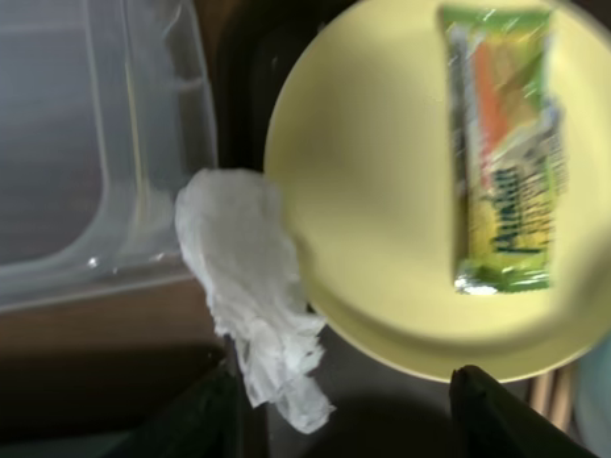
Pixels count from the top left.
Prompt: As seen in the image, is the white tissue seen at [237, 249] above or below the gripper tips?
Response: above

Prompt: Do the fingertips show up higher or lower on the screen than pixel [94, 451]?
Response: higher

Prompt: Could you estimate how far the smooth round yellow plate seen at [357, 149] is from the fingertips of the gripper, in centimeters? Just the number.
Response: 13.5

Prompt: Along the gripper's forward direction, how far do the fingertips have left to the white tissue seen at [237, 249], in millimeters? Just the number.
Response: 73

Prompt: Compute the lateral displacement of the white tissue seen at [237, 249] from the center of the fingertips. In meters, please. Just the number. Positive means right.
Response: -0.039

